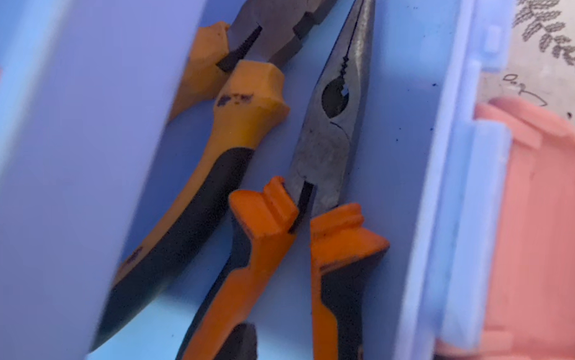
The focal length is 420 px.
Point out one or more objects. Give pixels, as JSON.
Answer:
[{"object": "pink latch", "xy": [569, 252]}]

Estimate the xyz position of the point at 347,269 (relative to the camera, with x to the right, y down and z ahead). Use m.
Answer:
(0.017, 0.022, 0.117)

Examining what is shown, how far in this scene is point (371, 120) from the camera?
13.3cm

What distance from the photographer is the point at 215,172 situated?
5.32 inches

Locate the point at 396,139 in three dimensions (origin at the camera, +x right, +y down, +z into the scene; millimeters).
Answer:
(35, -12, 130)

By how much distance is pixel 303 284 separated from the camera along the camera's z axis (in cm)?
13.5

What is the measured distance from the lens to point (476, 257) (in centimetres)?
6.1

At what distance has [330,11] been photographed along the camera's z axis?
140 mm

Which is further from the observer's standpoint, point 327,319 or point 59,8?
point 327,319

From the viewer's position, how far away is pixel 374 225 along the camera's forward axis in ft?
0.422

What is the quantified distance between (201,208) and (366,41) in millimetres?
72

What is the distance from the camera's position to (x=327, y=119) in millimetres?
129

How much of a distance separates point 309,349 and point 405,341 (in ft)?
0.244

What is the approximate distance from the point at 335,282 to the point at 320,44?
0.074 m

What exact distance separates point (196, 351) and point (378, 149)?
0.074 meters

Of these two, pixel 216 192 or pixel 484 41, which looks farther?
pixel 216 192

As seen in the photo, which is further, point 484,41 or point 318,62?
point 318,62

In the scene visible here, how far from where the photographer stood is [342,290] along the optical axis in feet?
0.385
